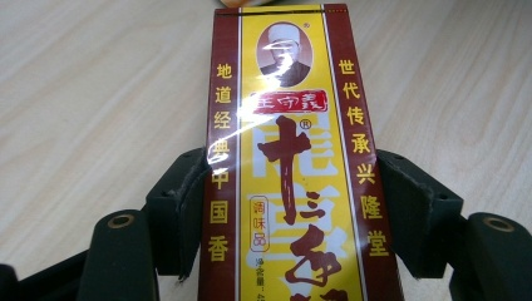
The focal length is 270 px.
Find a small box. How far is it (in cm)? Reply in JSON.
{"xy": [296, 242], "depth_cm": 8.1}
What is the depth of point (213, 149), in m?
0.09
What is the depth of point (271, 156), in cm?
8.9
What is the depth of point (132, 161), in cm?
12.1
